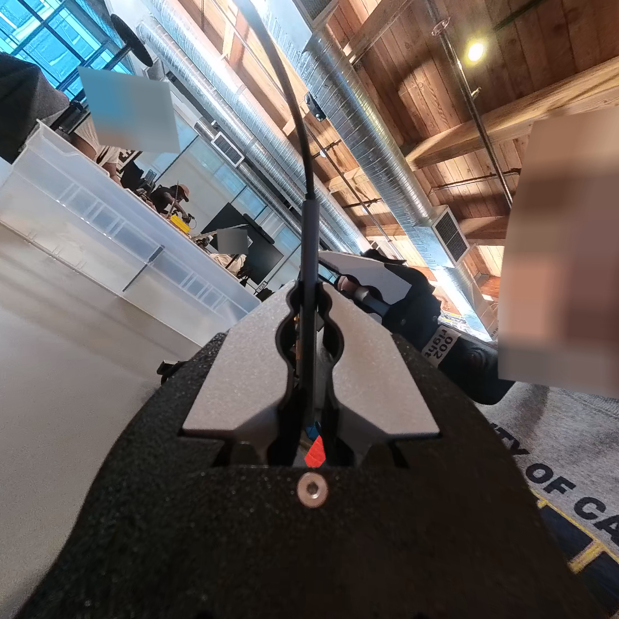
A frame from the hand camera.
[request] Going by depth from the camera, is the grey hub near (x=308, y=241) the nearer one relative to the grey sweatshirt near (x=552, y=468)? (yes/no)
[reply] Yes.
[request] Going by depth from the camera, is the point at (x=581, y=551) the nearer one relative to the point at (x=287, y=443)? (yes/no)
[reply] No.
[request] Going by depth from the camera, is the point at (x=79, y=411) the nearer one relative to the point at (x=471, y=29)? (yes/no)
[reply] Yes.
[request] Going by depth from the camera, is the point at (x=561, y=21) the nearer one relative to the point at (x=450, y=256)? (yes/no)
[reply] Yes.
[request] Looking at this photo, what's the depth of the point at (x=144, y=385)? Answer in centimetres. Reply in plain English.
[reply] I'd say 20.1 cm.
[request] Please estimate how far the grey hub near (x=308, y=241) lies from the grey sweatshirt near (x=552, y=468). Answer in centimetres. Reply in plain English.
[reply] 27.0 cm or so.
